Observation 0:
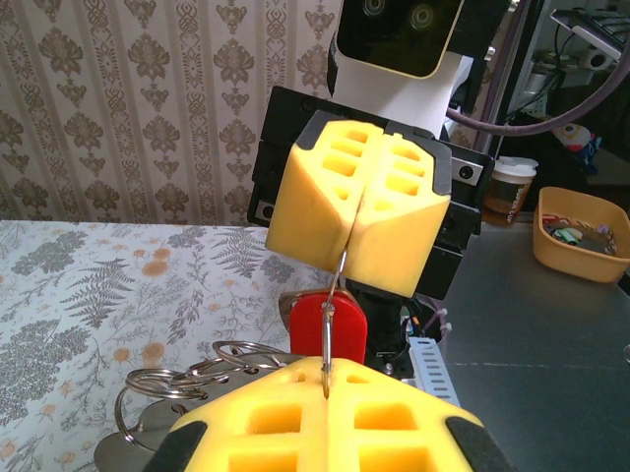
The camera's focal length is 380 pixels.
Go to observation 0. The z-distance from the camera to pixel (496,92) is 68.1 centimetres.
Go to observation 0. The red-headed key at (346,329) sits 13.0 centimetres from the camera.
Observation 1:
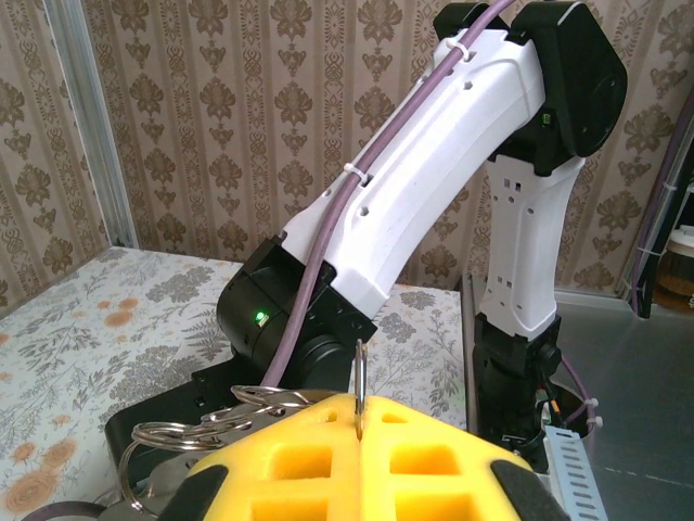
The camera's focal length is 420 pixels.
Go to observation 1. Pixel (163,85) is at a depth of 75.7 centimetres.
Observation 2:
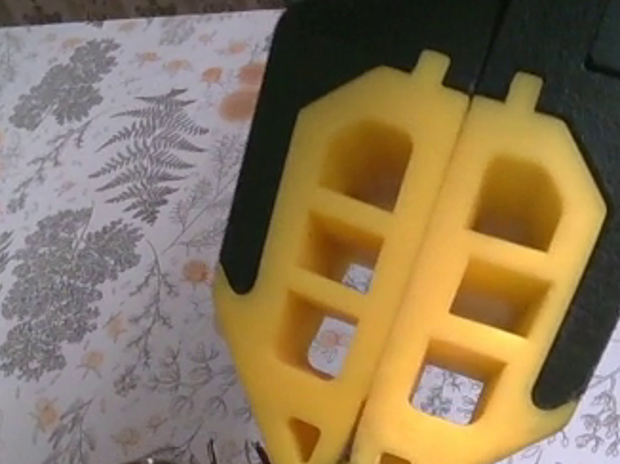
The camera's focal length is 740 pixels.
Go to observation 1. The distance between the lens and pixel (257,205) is 83.5 centimetres.
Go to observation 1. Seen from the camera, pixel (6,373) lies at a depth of 55.2 centimetres.
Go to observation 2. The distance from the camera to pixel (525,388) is 9.2 centimetres.
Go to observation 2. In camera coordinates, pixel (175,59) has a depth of 70.7 centimetres.
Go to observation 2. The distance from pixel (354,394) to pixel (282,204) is 2.7 centimetres.
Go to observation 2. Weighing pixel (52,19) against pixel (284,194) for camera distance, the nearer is pixel (284,194).
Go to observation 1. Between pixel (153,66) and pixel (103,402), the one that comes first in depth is pixel (103,402).
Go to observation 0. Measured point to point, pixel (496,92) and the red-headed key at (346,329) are 69.5 centimetres apart.
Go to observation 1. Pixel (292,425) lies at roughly 7.7 centimetres from the camera.
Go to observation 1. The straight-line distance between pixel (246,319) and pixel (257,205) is 63.5 centimetres.
